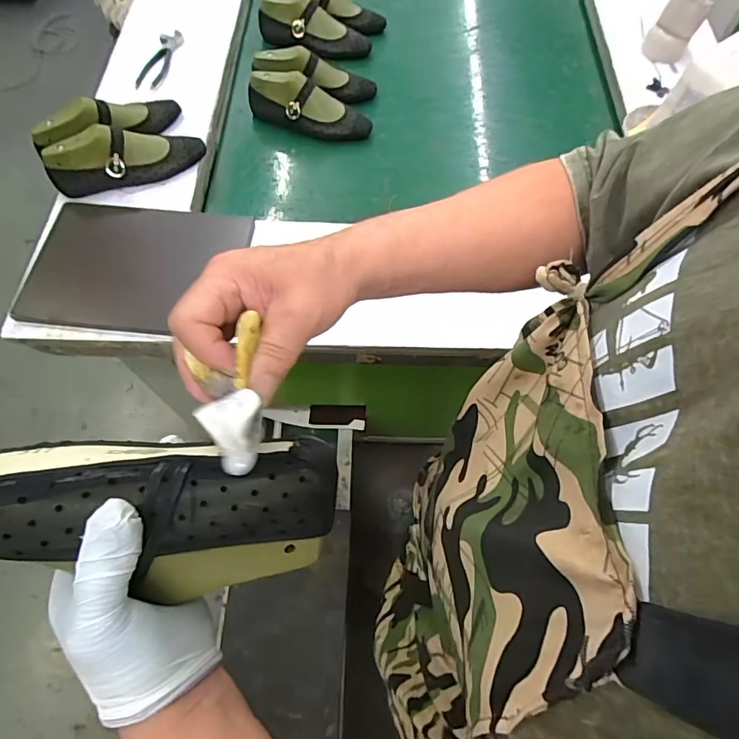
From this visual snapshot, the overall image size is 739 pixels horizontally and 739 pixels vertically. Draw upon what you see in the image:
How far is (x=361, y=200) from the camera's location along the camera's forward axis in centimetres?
91.8

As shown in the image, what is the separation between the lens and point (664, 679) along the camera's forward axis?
14.0cm

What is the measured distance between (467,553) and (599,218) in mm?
251

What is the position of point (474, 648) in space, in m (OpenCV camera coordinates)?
(0.051, 0.136, 0.232)

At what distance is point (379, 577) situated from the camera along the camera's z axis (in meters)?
1.34

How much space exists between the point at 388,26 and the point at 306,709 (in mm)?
1485

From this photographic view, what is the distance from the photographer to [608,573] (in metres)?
0.17

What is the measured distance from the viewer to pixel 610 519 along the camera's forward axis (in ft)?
0.59

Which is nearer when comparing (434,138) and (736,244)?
(736,244)

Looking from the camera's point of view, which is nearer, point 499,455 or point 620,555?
point 620,555

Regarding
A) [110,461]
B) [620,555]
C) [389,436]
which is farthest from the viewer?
[389,436]

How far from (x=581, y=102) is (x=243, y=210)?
75.1cm

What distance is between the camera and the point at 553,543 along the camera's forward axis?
0.655 feet

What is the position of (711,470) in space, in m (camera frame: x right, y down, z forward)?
(0.110, 0.033, 0.153)

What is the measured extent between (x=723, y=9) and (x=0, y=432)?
210.9 centimetres

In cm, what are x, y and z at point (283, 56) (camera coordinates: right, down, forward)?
(-17.4, -63.4, 96.0)

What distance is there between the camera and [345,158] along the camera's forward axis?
0.96 metres

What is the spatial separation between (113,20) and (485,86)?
116.8 centimetres

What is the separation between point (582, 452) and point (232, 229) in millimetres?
770

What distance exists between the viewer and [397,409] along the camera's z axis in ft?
3.92

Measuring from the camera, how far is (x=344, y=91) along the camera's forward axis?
999mm

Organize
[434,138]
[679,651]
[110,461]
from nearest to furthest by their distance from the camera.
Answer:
1. [679,651]
2. [110,461]
3. [434,138]

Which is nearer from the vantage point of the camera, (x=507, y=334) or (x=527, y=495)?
(x=527, y=495)
